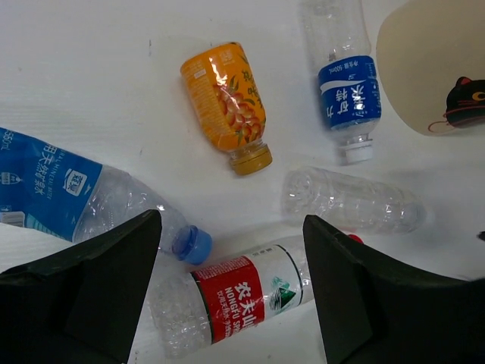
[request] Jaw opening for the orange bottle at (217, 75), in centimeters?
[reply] 5.8 cm.
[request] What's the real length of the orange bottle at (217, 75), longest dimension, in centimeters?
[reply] 11.4 cm.
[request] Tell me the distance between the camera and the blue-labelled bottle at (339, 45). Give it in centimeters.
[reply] 39.2 cm.
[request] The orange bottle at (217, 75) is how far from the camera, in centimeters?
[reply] 25.3 cm.
